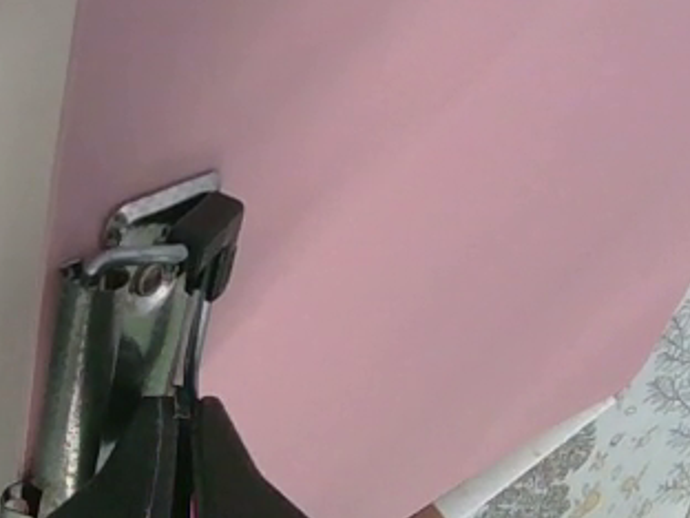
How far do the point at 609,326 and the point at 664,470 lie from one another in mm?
141

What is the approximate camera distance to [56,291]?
14.7 centimetres

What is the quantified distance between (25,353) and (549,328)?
19.7 centimetres

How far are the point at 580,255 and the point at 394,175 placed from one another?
0.11m

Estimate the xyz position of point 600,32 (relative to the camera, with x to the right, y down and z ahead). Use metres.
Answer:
(0.071, -0.064, 0.285)

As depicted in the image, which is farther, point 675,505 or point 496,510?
point 675,505

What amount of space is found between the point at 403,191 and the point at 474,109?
0.03 meters

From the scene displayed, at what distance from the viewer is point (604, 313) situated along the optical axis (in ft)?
1.25

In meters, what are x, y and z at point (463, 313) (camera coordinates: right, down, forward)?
(0.036, 0.017, 0.312)

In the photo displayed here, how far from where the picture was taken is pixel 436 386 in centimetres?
32.7

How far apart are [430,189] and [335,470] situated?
4.02 inches

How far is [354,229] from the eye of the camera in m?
0.25

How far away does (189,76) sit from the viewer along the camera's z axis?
19.7cm

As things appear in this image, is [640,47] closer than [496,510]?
Yes

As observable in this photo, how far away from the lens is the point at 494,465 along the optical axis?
0.40 m

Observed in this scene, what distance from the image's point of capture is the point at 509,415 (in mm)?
377

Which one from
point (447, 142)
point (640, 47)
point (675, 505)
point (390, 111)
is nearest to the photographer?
point (390, 111)

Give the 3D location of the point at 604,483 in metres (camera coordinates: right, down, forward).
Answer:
(0.119, 0.105, 0.466)

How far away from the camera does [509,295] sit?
326 mm

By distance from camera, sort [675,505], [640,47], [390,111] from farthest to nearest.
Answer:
1. [675,505]
2. [640,47]
3. [390,111]

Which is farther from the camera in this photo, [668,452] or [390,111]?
[668,452]

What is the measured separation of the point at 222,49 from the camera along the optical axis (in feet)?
0.66

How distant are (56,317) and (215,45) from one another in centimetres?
7.9
